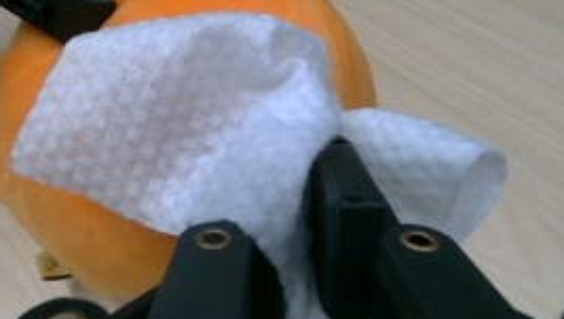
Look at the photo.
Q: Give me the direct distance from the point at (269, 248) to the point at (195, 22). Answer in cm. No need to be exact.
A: About 4cm.
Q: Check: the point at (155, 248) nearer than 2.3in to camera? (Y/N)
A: N.
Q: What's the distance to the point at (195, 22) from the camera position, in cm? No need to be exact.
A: About 8cm.
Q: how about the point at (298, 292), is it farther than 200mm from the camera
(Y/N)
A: N.
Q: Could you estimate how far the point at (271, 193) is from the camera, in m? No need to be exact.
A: About 0.08m.
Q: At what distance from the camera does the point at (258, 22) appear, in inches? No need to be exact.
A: About 3in.
